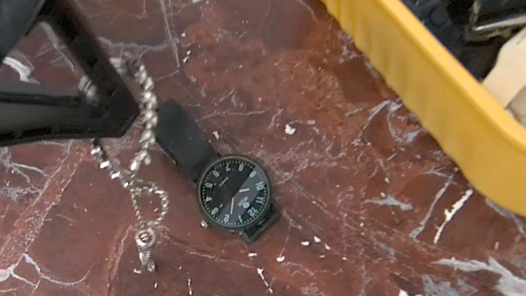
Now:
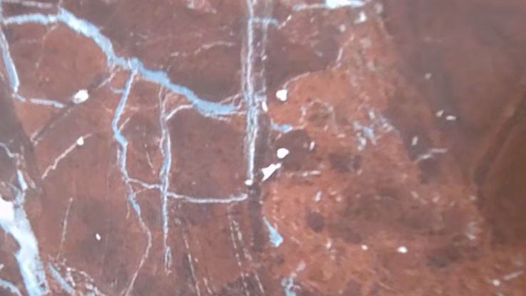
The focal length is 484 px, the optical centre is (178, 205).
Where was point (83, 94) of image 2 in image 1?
hidden
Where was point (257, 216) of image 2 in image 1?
[184, 75]
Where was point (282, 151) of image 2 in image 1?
[188, 52]
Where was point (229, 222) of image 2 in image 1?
[174, 81]
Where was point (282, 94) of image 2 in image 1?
[184, 34]
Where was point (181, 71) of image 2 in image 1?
[142, 40]
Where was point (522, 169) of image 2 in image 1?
[276, 28]
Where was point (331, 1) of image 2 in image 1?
[195, 0]
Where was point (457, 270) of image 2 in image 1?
[262, 65]
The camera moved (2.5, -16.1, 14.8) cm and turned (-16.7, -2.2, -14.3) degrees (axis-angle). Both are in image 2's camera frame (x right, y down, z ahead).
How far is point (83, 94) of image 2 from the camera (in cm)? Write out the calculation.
Same point in image 1: hidden, so can't triangulate
Estimated depth ≈ 14.4 cm
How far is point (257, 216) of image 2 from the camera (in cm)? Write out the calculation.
Same point in image 1: (184, 75)
Lens distortion: small, but non-square pixels can throw off triangulation
Estimated depth ≈ 12.8 cm
